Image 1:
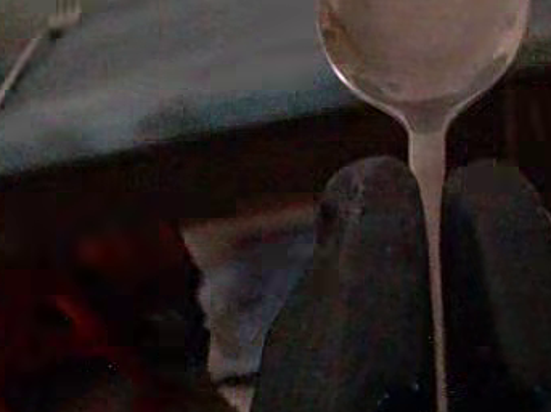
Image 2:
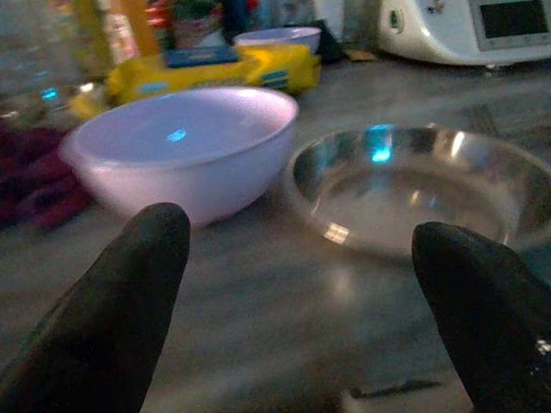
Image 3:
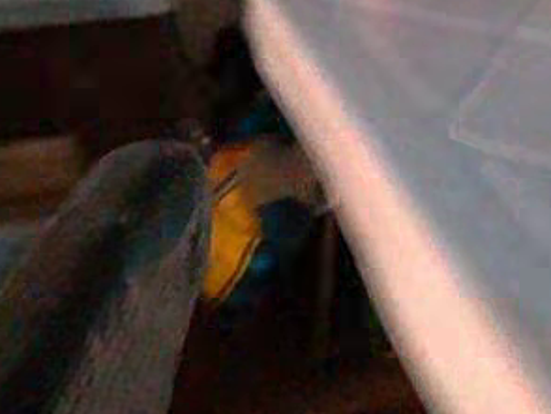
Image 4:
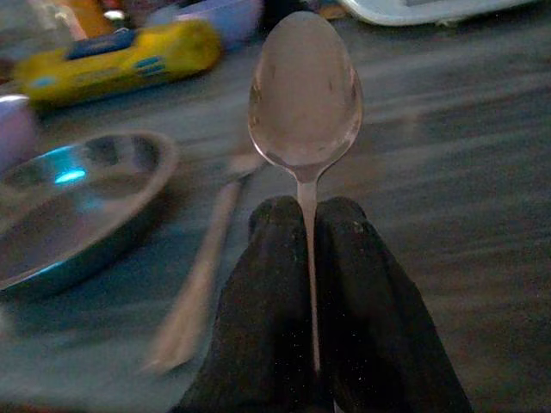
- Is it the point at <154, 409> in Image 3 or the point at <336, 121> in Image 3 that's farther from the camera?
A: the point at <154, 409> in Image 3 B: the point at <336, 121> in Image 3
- B
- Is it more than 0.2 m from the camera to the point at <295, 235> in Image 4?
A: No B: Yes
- A
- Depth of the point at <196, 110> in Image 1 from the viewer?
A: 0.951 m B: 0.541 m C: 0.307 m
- C
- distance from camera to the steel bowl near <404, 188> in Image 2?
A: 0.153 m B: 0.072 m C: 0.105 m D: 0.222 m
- D
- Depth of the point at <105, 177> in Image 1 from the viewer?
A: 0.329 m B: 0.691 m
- A
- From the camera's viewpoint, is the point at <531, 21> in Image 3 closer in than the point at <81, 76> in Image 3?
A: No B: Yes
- B
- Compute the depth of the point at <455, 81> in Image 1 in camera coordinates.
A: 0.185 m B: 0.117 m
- B
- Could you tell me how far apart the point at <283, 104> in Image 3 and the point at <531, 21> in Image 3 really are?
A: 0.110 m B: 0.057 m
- A
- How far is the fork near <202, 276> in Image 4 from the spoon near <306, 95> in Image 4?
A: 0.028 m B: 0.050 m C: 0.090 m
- C
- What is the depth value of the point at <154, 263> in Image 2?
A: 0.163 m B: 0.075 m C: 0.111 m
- B
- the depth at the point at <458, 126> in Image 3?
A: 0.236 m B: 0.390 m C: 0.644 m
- A
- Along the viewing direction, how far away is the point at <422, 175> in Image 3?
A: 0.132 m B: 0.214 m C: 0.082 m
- B
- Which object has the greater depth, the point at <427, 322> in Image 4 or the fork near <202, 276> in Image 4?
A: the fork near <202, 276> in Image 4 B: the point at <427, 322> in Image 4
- A
